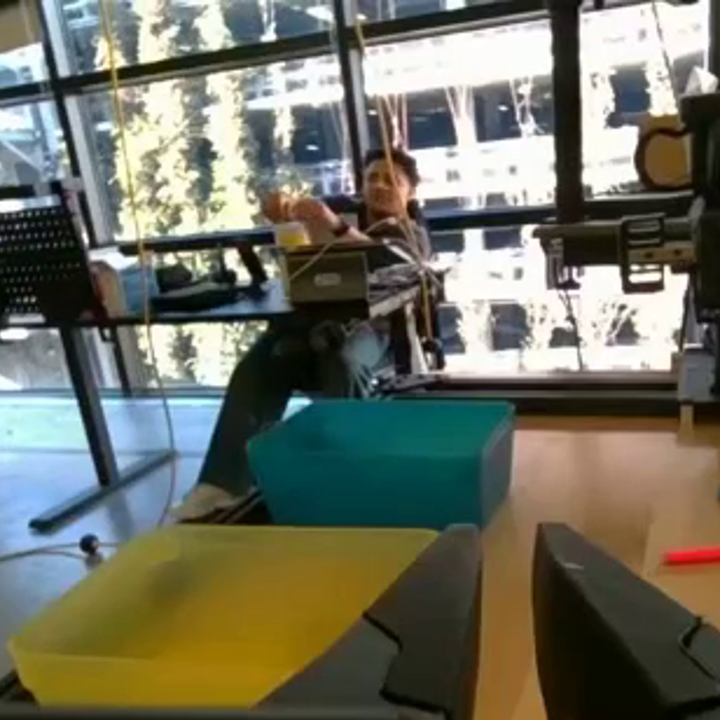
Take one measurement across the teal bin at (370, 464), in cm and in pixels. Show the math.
Real size ~ 20.2 cm
Opposite edges: (251, 464), (510, 464)
Size in the image = 510 - 251 = 259 px
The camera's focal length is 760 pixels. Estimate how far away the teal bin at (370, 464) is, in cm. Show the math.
Distance from the camera = focal length * real size / size in the image = 760 * 20.2 / 259 = 59.3 cm
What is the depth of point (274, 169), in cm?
364.6
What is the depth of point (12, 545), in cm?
275.8
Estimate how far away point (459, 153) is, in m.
3.402
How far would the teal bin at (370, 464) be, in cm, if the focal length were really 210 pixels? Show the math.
Distance from the camera = focal length * real size / size in the image = 210 * 20.2 / 259 = 16.4 cm
